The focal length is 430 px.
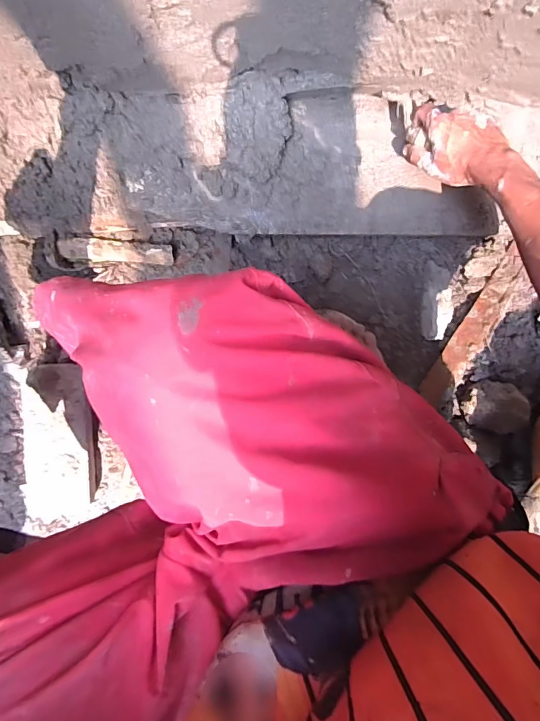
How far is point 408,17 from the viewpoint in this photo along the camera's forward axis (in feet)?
1.23

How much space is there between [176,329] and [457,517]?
230 mm

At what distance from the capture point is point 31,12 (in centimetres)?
39.7

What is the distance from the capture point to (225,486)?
0.841 feet

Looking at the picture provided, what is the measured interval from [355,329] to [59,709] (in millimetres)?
500

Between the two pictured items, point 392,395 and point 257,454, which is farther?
point 392,395

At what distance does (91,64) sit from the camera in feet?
1.58

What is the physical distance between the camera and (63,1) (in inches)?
14.95

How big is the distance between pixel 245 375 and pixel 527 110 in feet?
1.95

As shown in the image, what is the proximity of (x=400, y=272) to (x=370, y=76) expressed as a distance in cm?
26.3

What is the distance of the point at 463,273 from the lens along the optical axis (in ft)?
2.00

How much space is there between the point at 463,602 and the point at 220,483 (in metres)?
0.15

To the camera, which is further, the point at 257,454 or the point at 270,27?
the point at 270,27

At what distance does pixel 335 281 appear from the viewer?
2.110ft

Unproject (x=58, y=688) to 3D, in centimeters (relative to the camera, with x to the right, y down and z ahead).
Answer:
(-14.0, 22.1, 32.0)

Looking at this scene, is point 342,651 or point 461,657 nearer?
point 461,657

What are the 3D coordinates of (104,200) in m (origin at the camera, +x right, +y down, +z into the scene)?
(-0.217, -0.216, 0.593)

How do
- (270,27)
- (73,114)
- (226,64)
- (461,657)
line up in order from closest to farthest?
(461,657) → (270,27) → (226,64) → (73,114)

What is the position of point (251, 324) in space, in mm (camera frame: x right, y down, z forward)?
(-9, -22, 251)

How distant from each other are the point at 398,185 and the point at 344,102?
0.13 metres

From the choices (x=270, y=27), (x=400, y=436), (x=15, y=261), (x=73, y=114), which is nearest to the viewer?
(x=400, y=436)

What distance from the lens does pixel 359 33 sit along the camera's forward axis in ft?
1.32

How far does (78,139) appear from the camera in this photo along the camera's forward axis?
562 millimetres
